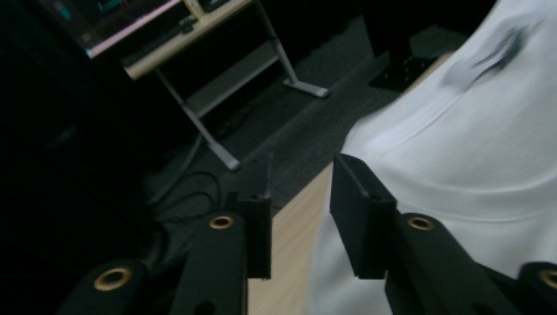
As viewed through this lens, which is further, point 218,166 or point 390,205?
point 218,166

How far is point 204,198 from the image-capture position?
1.731 m

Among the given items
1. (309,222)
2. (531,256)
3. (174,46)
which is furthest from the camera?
(174,46)

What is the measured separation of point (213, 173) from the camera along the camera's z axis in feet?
6.146

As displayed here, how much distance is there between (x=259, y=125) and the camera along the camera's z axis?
203.8cm

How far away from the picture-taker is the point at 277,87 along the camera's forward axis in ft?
7.628

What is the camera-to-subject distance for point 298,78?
228.0 cm

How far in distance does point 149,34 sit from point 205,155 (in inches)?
34.01

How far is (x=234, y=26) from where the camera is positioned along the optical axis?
2.087m

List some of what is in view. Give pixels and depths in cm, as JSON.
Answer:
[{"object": "shirt", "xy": [461, 150], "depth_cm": 33.3}]

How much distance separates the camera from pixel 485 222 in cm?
27.7

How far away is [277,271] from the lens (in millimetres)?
344

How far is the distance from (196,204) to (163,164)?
715 mm

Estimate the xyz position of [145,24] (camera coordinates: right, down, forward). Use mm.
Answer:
(-827, -828, 1754)

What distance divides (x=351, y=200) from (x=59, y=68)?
6.840 ft

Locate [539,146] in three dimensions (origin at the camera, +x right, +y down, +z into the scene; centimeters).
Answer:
(27.5, -1.2, 29.9)

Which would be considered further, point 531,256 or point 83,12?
point 83,12

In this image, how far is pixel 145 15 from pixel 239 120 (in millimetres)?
915
